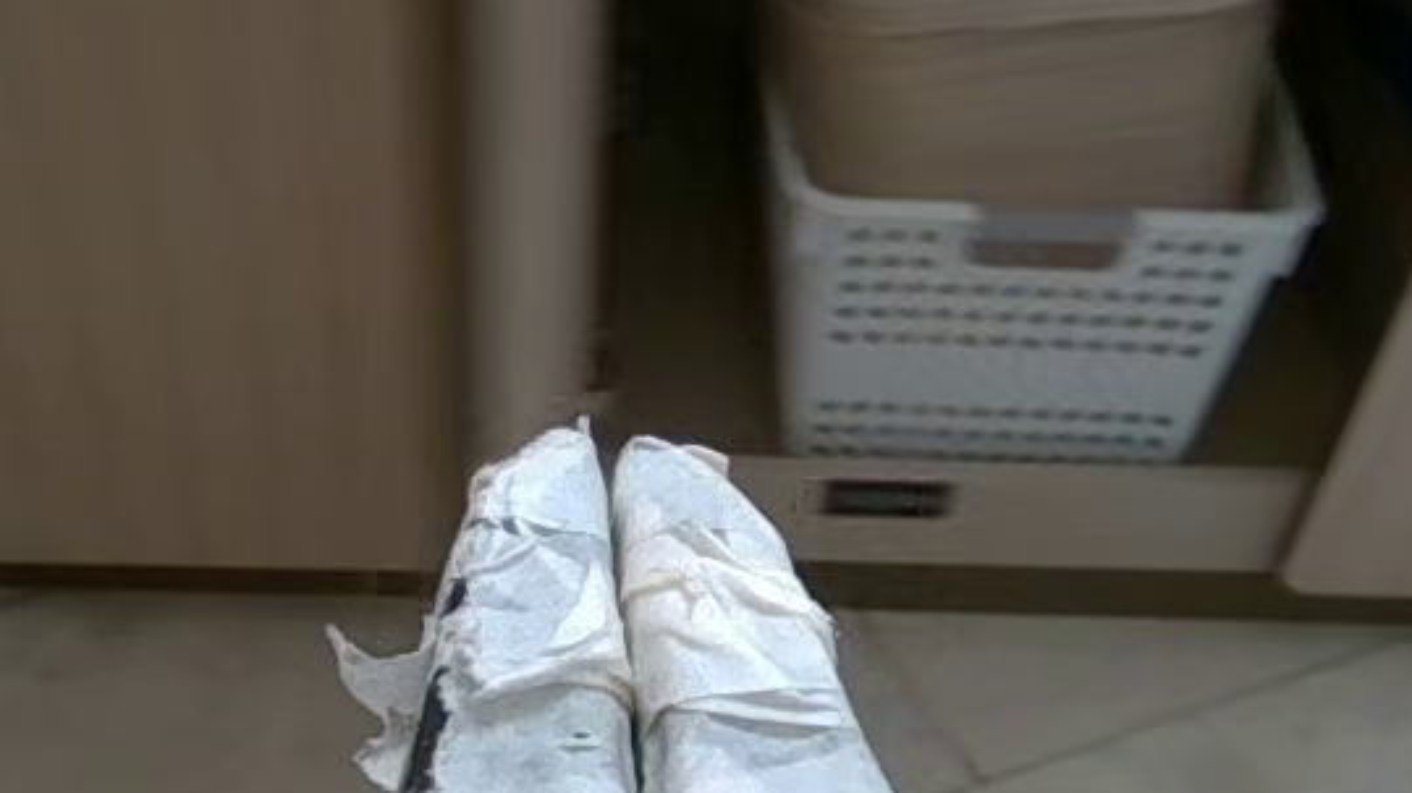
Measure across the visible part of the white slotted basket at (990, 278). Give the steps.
Real span ≈ 25.0 cm
Edge pixels: (777, 279), (1283, 277)
Apparent span = sqrt((1283 - 777)^2 + (279 - 277)^2) = 506 px
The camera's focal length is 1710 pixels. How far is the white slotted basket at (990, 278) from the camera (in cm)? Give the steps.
Distance from the camera = focal length * real span / apparent span = 1710 * 25.0 / 506 = 84.5 cm
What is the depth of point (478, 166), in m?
0.791
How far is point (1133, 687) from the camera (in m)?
0.974
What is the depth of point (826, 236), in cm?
85.2
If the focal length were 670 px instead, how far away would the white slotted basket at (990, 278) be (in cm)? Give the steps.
Distance from the camera = focal length * real span / apparent span = 670 * 25.0 / 506 = 33.1 cm
